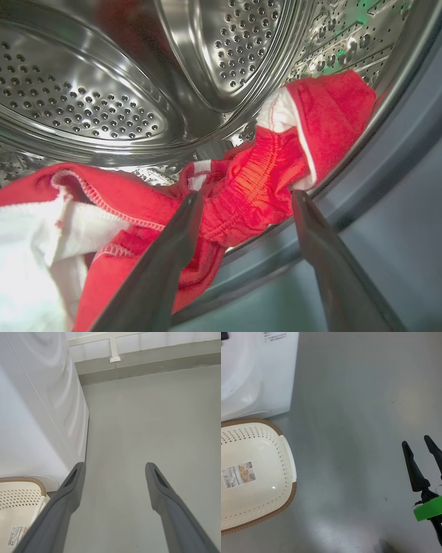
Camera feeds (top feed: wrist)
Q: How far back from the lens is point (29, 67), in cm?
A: Roughly 30.2 cm from the viewpoint.
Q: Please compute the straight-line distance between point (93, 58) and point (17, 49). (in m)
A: My estimate is 0.080 m.
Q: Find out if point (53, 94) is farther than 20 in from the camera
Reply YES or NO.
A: NO
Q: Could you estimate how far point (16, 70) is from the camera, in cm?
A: Somewhere near 30.0 cm.
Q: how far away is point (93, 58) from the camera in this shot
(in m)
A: I'd estimate 0.317 m.
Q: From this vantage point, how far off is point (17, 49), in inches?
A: Close to 11.2 in.
